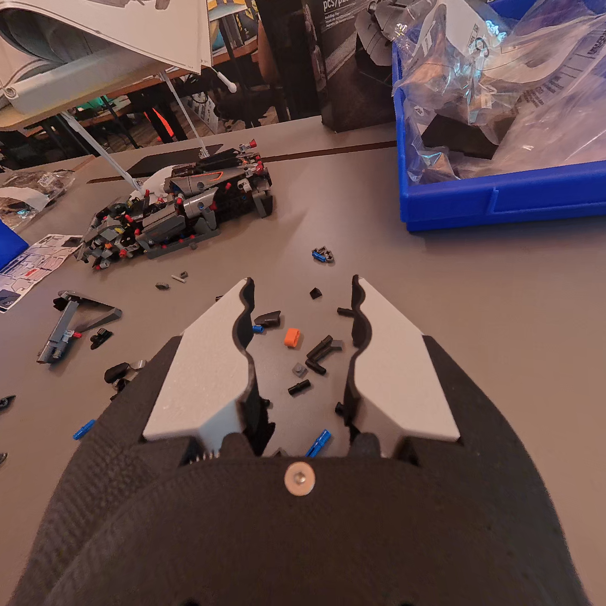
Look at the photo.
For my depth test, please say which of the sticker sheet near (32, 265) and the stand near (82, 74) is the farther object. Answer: sticker sheet
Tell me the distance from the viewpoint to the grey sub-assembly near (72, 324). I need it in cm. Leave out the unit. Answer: 29.5
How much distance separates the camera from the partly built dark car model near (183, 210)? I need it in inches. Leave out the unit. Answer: 12.5
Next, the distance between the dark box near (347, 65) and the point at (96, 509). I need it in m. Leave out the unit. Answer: 0.506
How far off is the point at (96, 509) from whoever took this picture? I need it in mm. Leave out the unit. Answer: 48
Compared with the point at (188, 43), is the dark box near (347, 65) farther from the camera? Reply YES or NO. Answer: YES.
